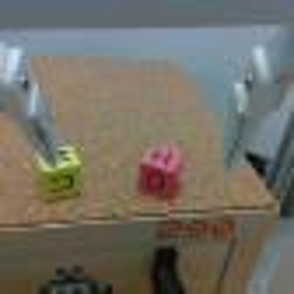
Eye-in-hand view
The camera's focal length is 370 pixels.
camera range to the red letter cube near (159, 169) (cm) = 34.2
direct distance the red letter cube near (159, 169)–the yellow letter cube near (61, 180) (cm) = 8.9
